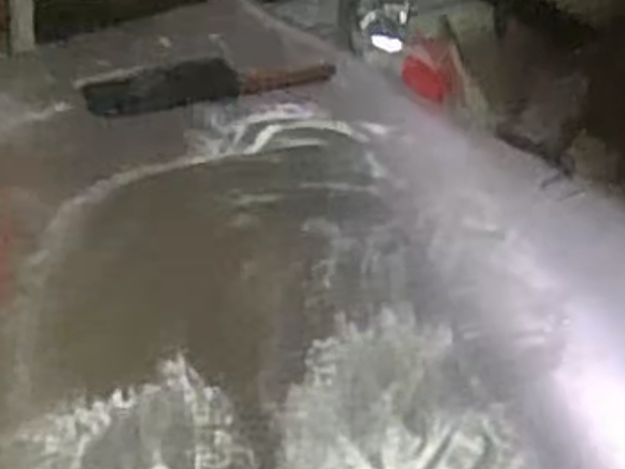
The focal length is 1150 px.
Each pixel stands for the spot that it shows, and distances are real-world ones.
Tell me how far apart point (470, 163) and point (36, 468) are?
1.957ft

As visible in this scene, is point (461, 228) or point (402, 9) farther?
point (402, 9)

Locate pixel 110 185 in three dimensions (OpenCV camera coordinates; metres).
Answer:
(-0.197, -0.048, 1.113)

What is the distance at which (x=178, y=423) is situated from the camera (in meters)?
0.867

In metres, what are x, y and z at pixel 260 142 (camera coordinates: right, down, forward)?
(-0.056, -0.099, 1.234)

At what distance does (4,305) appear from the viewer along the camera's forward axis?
3.102ft

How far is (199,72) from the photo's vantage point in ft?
4.405

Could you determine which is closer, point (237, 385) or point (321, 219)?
point (237, 385)

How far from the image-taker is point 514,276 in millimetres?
1091

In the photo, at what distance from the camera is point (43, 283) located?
971mm

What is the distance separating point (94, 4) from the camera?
2828 mm

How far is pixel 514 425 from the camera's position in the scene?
895 mm

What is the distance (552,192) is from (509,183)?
43 millimetres

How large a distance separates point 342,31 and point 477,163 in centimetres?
144.0

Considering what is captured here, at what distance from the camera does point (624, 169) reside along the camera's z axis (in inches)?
98.15

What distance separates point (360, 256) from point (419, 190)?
13.5 centimetres

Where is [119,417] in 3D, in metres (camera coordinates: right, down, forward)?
(-0.146, 0.139, 0.866)

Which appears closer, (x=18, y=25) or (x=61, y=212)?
(x=61, y=212)

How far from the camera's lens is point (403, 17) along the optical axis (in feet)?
8.709

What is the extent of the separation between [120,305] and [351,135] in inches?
15.57

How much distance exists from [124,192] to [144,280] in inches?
5.61

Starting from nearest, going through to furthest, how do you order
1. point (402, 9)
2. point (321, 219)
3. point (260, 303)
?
point (260, 303), point (321, 219), point (402, 9)

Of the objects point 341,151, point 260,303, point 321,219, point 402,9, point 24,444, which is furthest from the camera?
point 402,9
